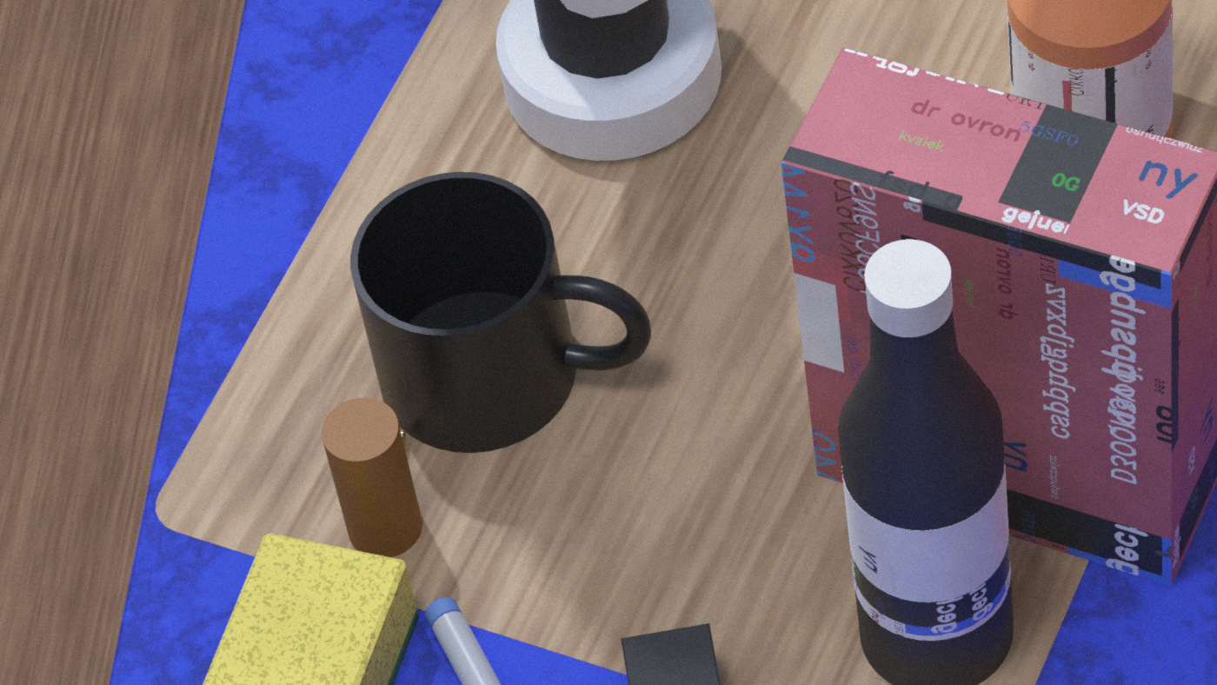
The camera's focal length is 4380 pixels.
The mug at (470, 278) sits 1.81 m from the camera.
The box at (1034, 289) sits 1.59 m from the camera.
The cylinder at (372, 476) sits 1.71 m from the camera.
